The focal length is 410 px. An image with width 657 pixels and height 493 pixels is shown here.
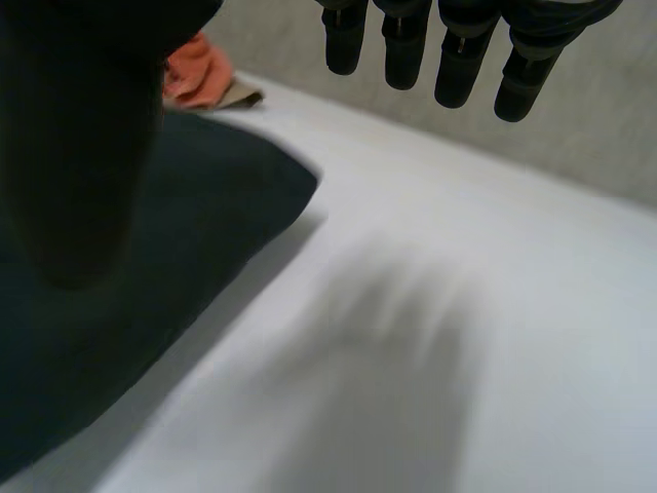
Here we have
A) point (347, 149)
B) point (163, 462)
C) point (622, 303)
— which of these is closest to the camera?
point (163, 462)

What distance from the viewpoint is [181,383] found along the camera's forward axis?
17.9 centimetres

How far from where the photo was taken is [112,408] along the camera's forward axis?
16.4 centimetres

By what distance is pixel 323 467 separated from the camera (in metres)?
0.159

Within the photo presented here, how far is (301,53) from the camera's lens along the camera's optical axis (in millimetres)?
734

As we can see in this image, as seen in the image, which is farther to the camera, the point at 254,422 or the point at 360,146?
the point at 360,146

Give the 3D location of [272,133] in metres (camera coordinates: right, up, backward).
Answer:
(-0.063, 0.132, -0.486)

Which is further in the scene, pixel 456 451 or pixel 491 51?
pixel 491 51

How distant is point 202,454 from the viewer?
155mm

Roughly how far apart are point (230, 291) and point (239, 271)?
14 mm

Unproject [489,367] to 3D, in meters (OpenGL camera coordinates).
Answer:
(0.090, -0.068, -0.221)

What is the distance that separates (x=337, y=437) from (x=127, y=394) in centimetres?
9.0

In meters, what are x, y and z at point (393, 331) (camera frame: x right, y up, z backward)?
(0.039, -0.050, -0.232)

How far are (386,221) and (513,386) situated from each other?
0.171 metres

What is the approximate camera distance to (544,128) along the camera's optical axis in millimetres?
583

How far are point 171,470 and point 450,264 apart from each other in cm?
22.9

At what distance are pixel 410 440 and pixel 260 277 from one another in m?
0.125

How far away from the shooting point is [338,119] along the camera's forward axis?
0.630 m

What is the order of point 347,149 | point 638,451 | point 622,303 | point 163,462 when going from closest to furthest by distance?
point 163,462, point 638,451, point 622,303, point 347,149

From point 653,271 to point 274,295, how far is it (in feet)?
1.174

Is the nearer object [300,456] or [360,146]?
[300,456]

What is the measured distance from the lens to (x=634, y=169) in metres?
0.546

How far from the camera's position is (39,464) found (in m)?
0.142
